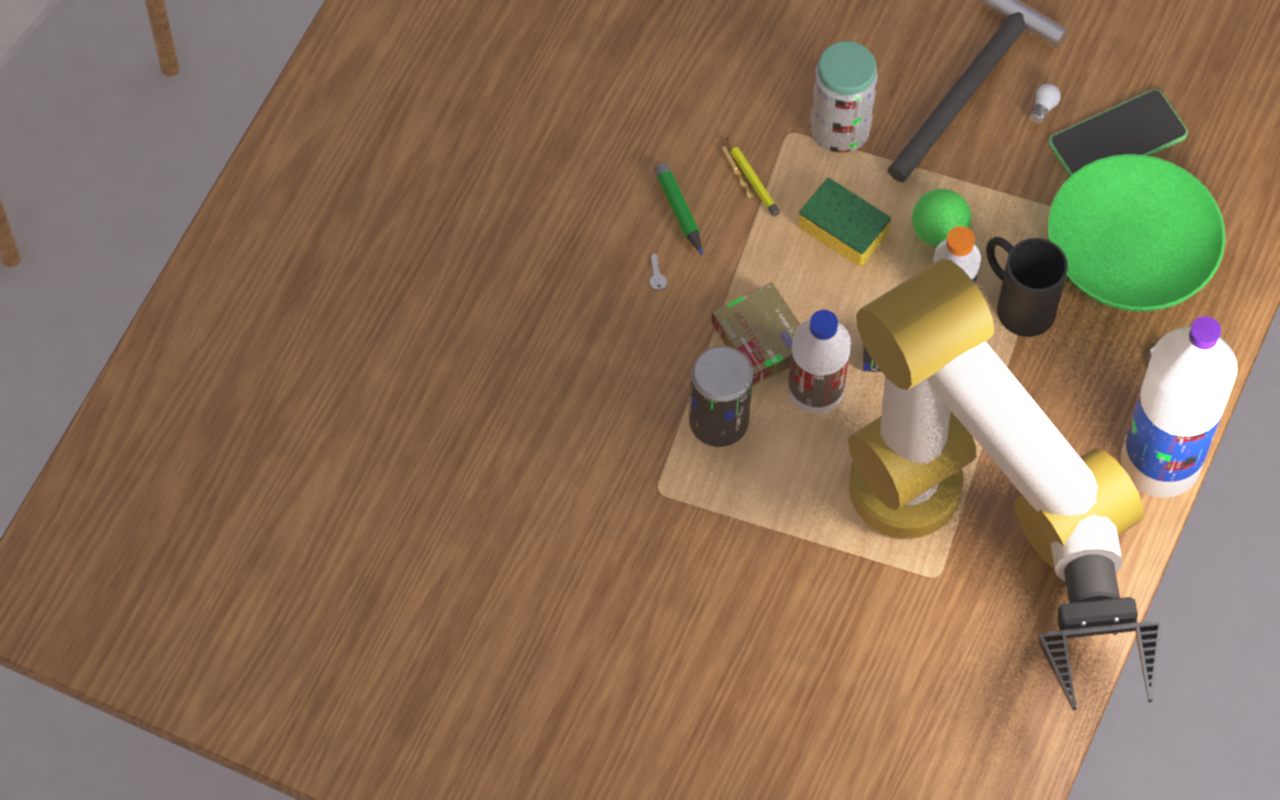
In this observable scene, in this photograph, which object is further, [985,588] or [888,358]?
[985,588]

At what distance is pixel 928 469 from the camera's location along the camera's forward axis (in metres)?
3.476

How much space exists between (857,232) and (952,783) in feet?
2.101

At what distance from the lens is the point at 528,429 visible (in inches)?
143.21

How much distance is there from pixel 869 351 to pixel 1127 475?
363 millimetres

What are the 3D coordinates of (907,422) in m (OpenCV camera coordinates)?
(0.273, 0.023, 3.395)

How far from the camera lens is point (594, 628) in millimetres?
3535

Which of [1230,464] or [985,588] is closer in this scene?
[985,588]

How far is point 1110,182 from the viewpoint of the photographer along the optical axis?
374.8cm

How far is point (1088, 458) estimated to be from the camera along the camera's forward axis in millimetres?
3521

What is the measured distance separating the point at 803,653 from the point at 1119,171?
2.222 feet

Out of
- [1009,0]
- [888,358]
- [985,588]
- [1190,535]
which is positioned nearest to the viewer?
[888,358]

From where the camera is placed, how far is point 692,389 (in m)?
3.545

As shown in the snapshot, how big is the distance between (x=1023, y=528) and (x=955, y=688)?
0.190m

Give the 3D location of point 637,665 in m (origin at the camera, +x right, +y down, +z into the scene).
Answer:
(-0.003, 0.281, 3.516)

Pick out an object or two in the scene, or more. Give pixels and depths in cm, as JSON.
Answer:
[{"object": "hammer", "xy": [976, 76], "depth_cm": 381.0}]

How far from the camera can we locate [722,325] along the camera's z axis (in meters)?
3.660

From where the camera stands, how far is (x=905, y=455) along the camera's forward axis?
3.458 meters
